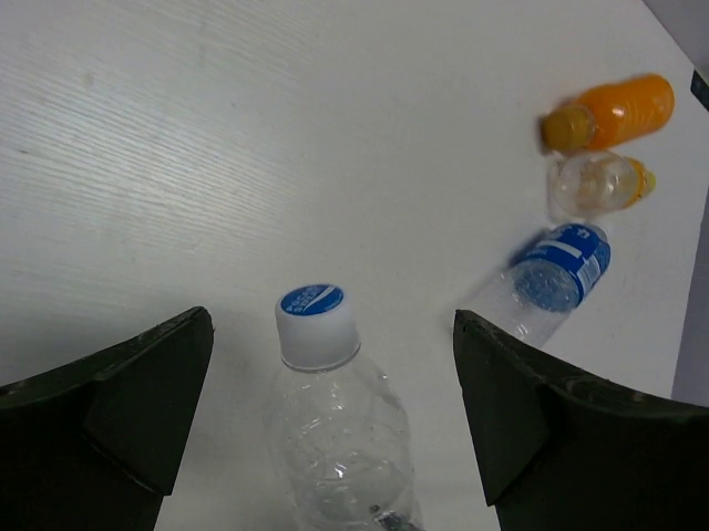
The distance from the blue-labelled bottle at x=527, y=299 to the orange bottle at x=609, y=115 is seven inches.
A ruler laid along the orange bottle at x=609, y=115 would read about five inches.
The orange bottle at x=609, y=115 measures two inches across.
